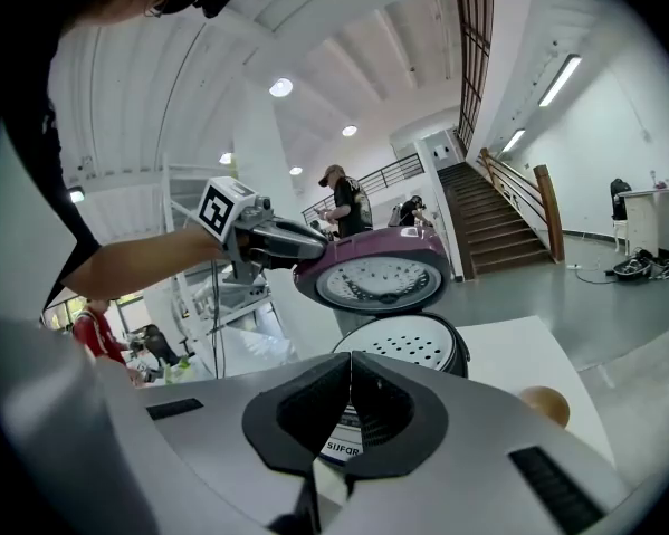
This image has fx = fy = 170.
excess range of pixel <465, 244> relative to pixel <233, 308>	0.99 m
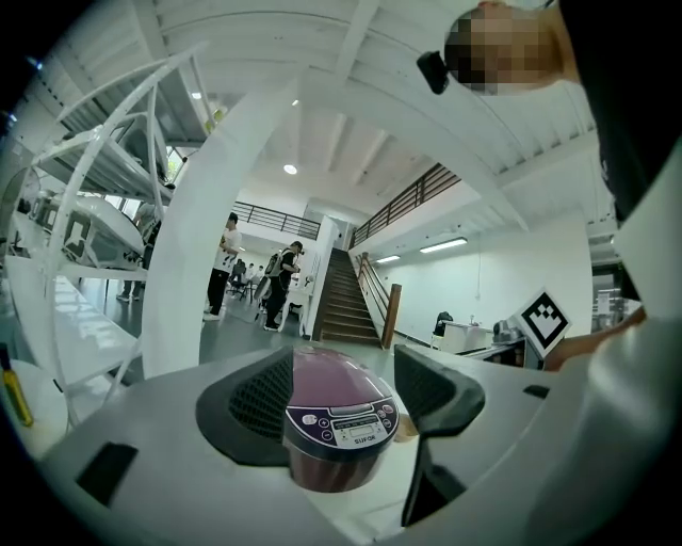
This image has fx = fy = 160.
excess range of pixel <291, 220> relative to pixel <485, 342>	4.30 m
